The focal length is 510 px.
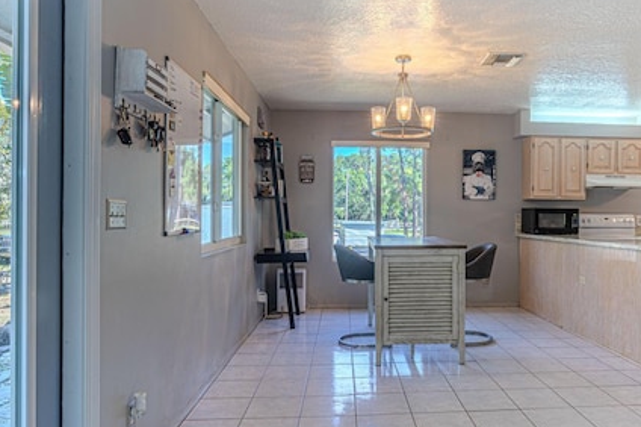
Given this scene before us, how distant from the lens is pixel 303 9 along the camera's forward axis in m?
3.08

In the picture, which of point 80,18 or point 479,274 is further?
point 479,274

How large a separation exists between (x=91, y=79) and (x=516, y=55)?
122 inches

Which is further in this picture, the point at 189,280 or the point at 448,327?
the point at 448,327

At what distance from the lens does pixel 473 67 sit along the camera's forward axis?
4.11m

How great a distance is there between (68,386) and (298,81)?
11.6 feet

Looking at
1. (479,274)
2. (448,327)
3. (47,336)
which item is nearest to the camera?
(47,336)

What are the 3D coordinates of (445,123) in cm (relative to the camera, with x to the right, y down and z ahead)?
(153, -110, 602)

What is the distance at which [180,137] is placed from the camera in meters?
2.71

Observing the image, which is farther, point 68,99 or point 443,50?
point 443,50

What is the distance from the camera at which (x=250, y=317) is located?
189 inches

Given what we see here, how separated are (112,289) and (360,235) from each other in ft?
14.3

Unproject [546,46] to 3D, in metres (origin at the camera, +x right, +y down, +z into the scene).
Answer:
(1.66, -1.23, 3.54)

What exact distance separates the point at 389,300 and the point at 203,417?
148 cm

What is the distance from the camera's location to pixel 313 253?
6090 mm

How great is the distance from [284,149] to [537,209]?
3.11 meters

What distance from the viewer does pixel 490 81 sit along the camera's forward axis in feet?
14.9

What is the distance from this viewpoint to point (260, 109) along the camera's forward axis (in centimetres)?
541

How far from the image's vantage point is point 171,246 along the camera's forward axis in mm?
2626

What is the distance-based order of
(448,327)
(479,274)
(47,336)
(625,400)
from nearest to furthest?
(47,336) → (625,400) → (448,327) → (479,274)

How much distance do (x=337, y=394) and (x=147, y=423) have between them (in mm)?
1200

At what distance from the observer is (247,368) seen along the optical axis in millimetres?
3722

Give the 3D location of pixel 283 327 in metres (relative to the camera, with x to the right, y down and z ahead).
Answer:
(-0.34, 1.12, 5.05)
